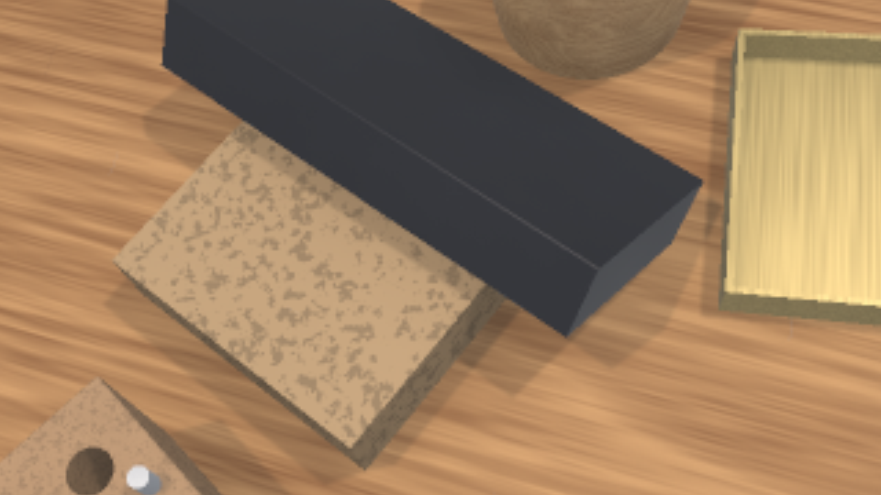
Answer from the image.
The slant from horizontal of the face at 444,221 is 58 degrees.
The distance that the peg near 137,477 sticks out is 1.0cm.
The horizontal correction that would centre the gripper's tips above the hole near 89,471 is 11.0cm.
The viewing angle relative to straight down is 27 degrees.
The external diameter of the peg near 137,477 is 0.6cm.
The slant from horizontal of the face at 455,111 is 32 degrees.
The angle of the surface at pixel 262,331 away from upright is 90 degrees.
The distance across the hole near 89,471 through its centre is 1.4cm.
